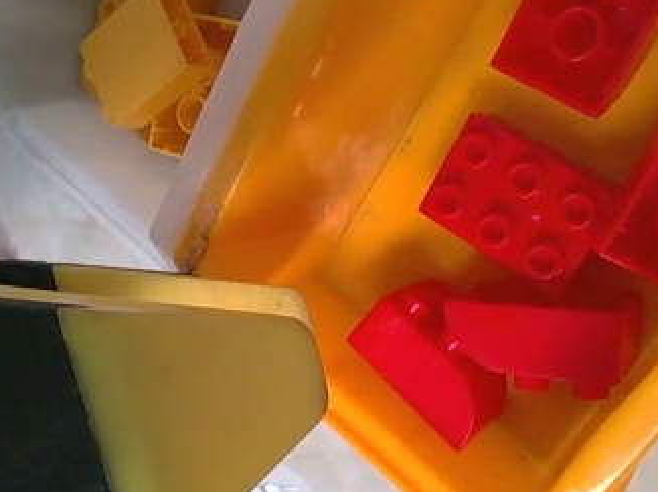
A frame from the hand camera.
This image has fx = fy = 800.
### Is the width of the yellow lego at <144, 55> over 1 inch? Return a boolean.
True

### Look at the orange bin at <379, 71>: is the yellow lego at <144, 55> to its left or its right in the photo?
left

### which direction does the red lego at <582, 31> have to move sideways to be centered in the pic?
left

